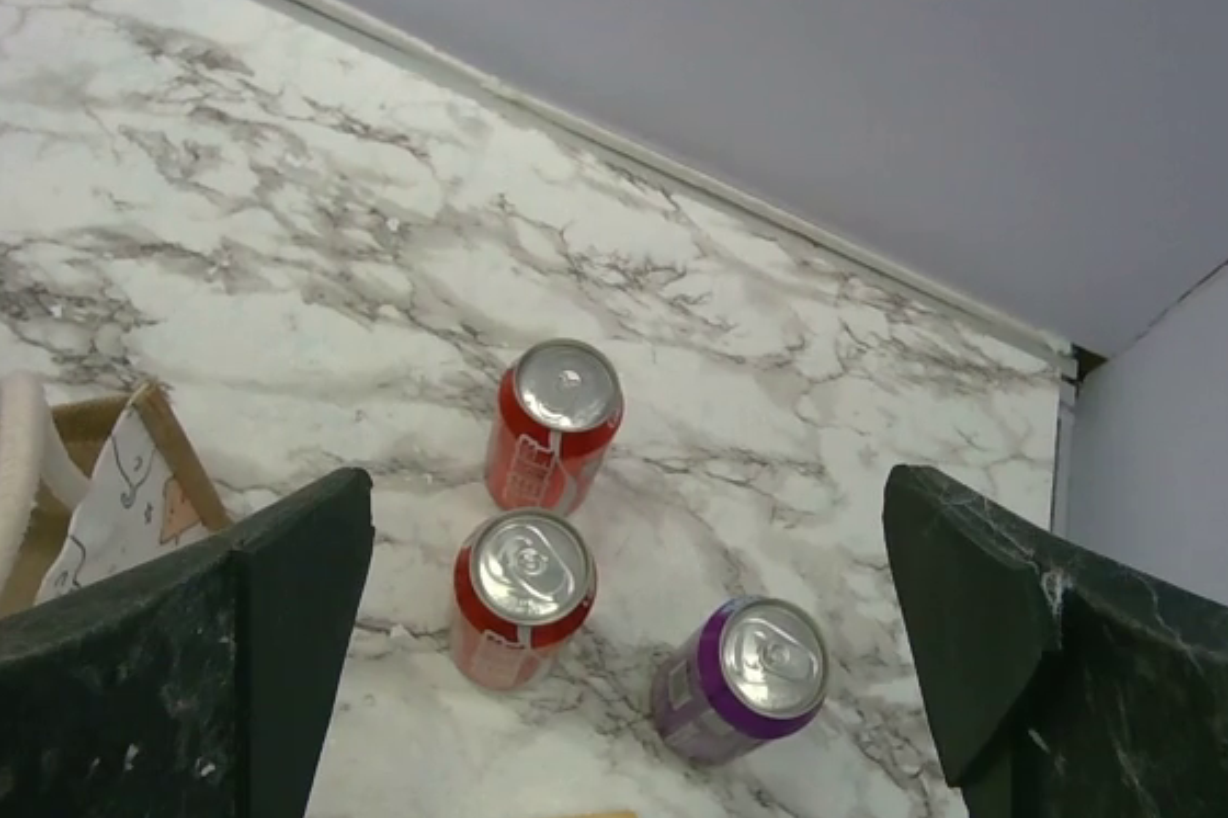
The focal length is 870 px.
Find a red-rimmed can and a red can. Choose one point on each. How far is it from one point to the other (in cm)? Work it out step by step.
Red-rimmed can: at (525, 569), depth ~ 38.0 cm
Red can: at (560, 398), depth ~ 42.9 cm
Offset across the image ~ 7.4 cm
Depth offset = 42.9 - 38.0 = 4.9 cm
Distance = sqrt(offset across the image**2 + depth offset**2) = sqrt(7.4**2 + 4.9**2) = 8.9 cm
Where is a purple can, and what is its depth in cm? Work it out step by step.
Location: (740, 687)
Edges: (693, 634), (789, 734)
Size in the image = sqrt((789 - 693)**2 + (734 - 634)**2) = 139 px
Actual size ~ 6.0 cm
Distance = focal length * actual size / size in the image = 870 * 6.0 / 139 = 37.6 cm
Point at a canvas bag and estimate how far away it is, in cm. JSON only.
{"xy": [86, 490], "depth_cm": 30.9}
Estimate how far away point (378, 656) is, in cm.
45.2
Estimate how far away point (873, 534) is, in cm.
57.2
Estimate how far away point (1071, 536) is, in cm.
64.6
